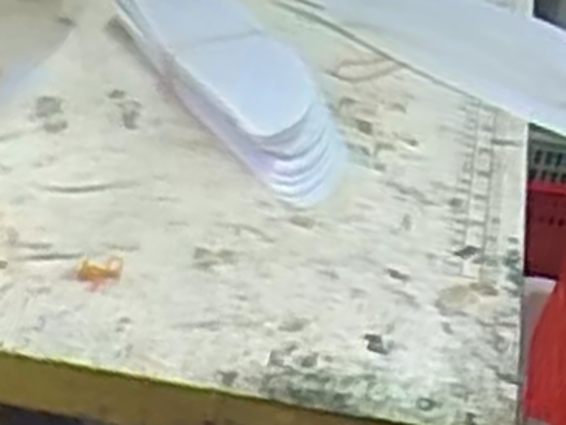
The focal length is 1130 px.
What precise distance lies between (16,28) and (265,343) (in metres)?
0.362

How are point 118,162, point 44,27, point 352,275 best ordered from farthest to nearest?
point 44,27 → point 118,162 → point 352,275

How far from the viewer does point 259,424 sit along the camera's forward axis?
1.722 ft

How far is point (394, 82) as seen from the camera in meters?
0.761

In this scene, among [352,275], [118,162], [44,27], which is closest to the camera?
[352,275]

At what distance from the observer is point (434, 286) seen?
584mm

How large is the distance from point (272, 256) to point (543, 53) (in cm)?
28.7

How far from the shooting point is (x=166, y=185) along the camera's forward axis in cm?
65.4

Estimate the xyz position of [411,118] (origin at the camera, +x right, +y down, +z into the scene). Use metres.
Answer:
(0.080, -0.059, 0.717)

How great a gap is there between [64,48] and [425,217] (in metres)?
0.298

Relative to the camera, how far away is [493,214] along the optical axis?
64.1 cm

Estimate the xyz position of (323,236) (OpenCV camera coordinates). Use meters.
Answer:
(0.022, 0.013, 0.620)

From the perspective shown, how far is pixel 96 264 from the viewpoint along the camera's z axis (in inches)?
23.11

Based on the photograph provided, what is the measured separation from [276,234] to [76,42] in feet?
0.861

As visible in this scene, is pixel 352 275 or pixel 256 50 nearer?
pixel 352 275

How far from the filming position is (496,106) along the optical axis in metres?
0.734

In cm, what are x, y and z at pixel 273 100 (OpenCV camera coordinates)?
(-0.6, -6.8, 68.3)

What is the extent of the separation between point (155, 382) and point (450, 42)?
37.1 centimetres

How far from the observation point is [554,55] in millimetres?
779

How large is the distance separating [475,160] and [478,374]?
7.45 inches

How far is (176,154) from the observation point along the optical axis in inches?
26.82

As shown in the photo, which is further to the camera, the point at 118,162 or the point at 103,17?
the point at 103,17
